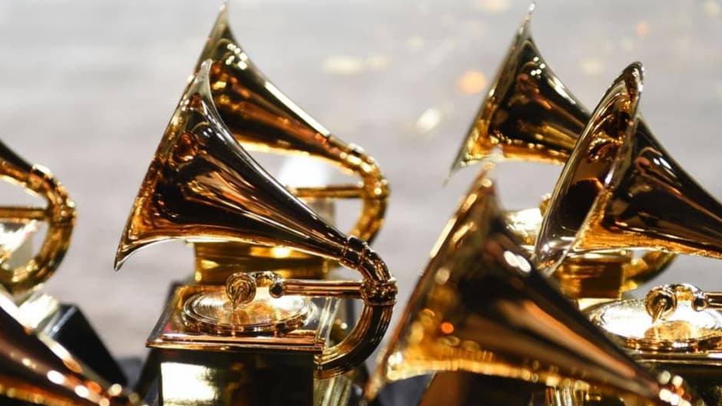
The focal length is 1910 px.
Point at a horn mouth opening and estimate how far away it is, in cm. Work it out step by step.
Pixel: (590, 170)
Opposite edges: (543, 271), (640, 64)
Size in pixels = sqrt((640 - 543)^2 + (271 - 64)^2) = 229 px
True size: about 12.3 cm
Distance = focal length * true size / size in pixels = 1910 * 12.3 / 229 = 102.6 cm
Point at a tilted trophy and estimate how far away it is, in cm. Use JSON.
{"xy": [255, 319], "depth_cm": 100.9}
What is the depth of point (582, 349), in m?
0.829
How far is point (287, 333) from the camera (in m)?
1.000
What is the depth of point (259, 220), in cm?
101.2
